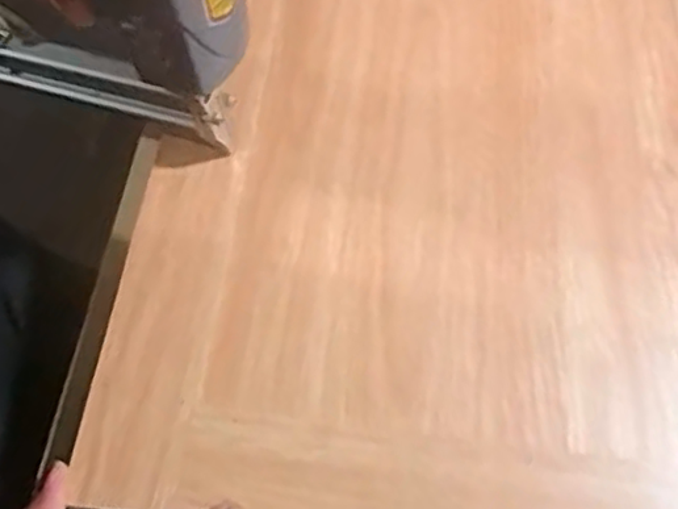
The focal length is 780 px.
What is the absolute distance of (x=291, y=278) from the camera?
1.445 feet

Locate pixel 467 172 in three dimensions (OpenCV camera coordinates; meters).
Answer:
(0.079, -0.051, 0.478)

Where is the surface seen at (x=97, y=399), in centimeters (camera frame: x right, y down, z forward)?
(-12.1, 7.2, 39.1)

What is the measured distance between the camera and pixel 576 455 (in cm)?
38.6

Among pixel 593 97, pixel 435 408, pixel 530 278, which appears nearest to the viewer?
pixel 435 408

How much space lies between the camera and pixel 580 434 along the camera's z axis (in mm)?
395

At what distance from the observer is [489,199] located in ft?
1.537

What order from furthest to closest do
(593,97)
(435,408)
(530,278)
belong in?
(593,97), (530,278), (435,408)

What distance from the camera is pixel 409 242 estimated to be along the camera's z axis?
454mm

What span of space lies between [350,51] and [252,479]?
0.286m

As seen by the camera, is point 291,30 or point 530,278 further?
point 291,30

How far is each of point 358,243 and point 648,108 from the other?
8.48 inches

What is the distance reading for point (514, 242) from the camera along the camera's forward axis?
45.5 centimetres

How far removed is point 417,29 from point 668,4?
0.590ft

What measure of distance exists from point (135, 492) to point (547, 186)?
290 mm

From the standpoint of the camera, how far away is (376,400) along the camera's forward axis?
406 millimetres

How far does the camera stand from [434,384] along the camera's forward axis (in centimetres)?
41.1

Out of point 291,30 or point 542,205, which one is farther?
point 291,30

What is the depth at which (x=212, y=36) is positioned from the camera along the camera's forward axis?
359 millimetres

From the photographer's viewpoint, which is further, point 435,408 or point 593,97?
point 593,97

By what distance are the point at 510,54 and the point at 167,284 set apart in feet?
0.912

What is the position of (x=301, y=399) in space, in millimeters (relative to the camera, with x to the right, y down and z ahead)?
(-19, 75, 406)
